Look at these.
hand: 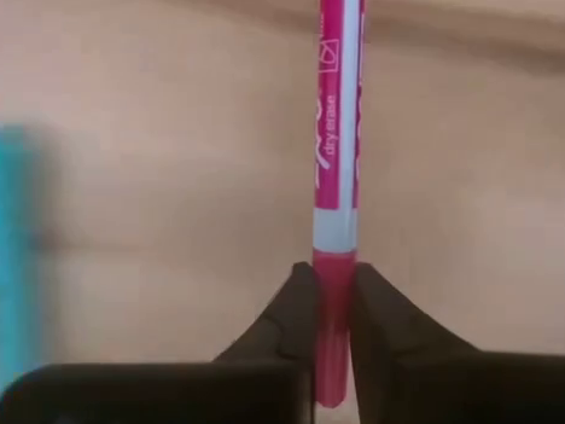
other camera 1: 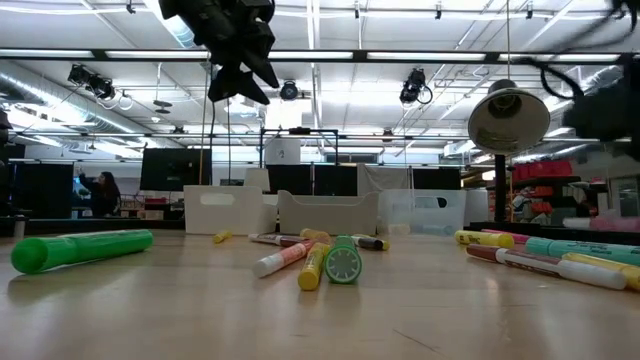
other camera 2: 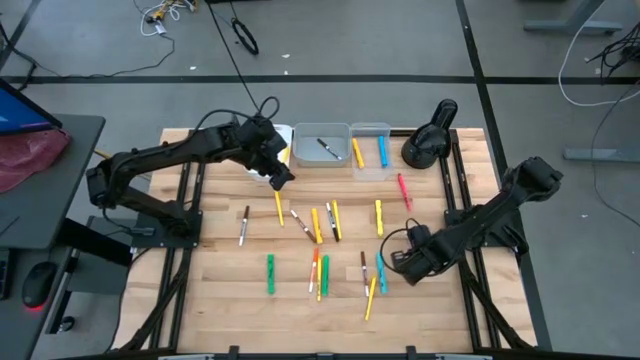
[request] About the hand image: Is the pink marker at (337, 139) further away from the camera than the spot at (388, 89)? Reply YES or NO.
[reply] NO
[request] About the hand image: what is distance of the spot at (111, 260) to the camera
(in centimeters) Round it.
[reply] Estimated at 14 cm.
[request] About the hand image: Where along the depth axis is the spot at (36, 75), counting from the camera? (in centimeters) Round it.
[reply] Depth: 12 cm.
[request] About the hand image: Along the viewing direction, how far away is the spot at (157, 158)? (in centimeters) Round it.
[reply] Maybe 13 cm.
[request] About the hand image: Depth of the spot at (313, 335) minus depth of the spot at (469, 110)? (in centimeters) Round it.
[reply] That's about -5 cm.
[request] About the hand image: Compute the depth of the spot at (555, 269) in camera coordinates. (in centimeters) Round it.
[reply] Approximately 13 cm.
